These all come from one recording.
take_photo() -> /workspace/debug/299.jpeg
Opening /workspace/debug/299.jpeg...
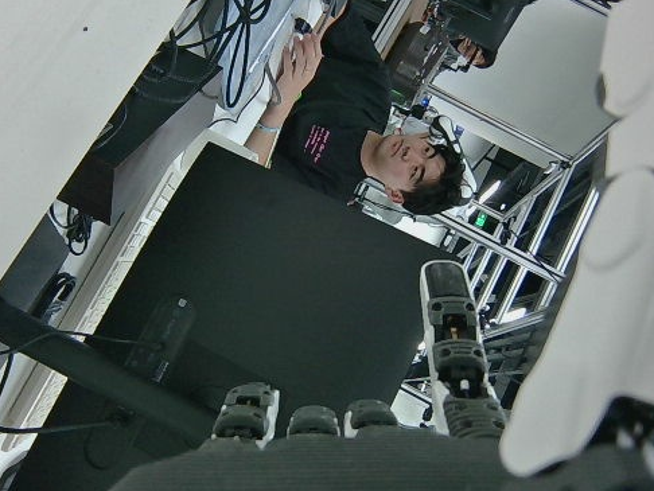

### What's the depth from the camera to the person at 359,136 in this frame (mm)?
Approx. 1625 millimeters.

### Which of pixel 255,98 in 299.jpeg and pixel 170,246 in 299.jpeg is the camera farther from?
Pixel 255,98 in 299.jpeg.

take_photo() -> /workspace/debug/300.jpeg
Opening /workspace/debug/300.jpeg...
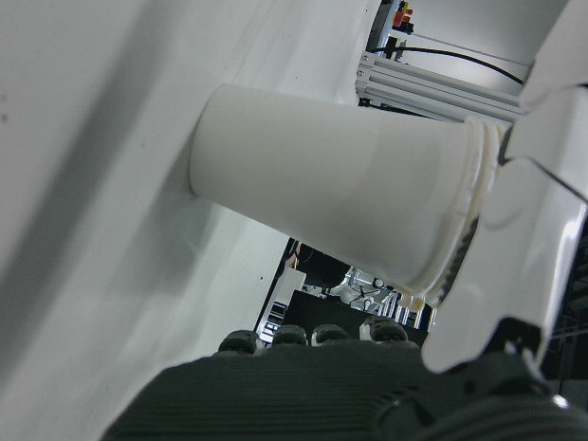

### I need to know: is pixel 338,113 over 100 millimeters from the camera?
Yes.

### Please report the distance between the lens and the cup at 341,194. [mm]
Approx. 158 millimeters.

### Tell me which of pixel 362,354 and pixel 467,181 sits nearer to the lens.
Pixel 362,354.

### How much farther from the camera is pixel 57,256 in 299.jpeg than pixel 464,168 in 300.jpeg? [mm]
498 millimeters.

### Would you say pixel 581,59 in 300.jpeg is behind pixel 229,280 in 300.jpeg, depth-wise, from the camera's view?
No.

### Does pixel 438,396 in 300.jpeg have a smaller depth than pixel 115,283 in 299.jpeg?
Yes.

